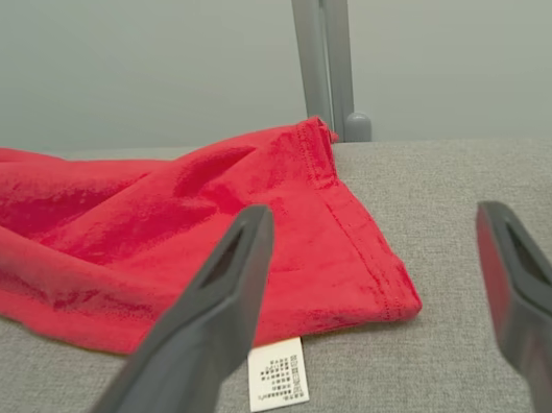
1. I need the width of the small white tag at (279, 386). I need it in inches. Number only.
1.0
